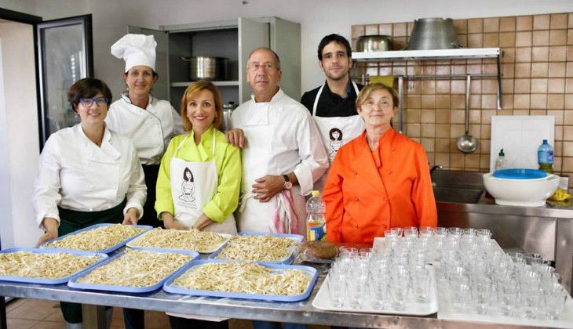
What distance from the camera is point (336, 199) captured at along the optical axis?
2.21 meters

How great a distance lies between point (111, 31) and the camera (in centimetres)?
418

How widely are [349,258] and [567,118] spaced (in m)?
2.44

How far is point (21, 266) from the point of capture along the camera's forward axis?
5.49 ft

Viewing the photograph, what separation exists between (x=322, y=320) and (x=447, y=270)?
0.40m

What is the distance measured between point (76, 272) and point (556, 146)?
9.76 ft

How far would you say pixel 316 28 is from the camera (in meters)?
3.75

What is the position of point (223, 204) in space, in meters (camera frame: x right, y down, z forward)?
(-0.28, 0.18, 2.29)

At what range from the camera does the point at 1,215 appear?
3.78 meters

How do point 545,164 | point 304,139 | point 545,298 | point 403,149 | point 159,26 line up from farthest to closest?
point 159,26 > point 545,164 > point 304,139 > point 403,149 > point 545,298

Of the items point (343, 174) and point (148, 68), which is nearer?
point (343, 174)

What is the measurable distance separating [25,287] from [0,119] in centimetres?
256

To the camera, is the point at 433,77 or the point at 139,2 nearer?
the point at 433,77

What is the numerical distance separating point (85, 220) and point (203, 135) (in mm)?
678

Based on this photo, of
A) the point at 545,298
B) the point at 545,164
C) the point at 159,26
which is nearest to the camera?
the point at 545,298

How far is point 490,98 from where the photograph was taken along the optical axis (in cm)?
340

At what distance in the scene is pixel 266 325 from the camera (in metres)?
2.08

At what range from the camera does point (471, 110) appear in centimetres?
345

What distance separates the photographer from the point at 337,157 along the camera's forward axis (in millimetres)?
2240

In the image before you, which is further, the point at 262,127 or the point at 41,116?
the point at 41,116

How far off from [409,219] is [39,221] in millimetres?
1580

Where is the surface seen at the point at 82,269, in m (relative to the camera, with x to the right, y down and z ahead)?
(-0.66, 0.34, 1.66)

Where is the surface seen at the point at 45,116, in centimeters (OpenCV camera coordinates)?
(-164, -33, 349)
